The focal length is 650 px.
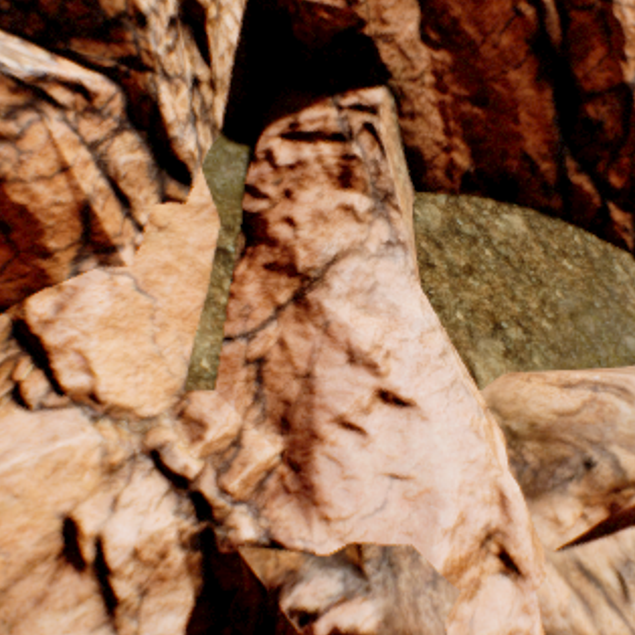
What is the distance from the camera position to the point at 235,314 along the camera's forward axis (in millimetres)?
14046

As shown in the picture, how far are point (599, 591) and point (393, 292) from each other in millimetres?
7128

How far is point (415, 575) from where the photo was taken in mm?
10171

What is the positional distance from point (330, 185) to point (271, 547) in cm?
793

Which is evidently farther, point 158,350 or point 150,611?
point 158,350

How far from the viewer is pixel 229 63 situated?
15.8 meters

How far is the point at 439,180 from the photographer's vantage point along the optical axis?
1687 centimetres

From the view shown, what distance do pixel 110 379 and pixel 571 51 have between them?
1386cm

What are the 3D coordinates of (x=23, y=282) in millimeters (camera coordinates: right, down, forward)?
(-5224, -687, 12659)

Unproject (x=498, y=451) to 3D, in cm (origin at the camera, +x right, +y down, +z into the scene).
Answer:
(346, 252, 1197)

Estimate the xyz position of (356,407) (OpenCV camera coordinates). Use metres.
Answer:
(0.81, 1.66, 12.20)

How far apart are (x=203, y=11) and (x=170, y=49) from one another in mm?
1691

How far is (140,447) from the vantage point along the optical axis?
469 inches

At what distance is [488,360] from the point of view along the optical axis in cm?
1492

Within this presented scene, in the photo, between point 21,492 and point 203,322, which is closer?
point 21,492

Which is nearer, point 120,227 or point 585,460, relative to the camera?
point 585,460

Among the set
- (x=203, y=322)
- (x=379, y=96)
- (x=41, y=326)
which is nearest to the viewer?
(x=41, y=326)

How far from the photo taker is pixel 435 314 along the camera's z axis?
1428cm

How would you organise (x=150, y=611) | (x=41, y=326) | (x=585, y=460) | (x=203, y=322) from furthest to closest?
1. (x=203, y=322)
2. (x=41, y=326)
3. (x=585, y=460)
4. (x=150, y=611)

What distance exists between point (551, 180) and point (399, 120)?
4657 mm

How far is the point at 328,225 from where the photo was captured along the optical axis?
1440 cm

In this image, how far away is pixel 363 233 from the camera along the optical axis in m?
14.4

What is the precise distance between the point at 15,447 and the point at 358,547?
19.1 feet
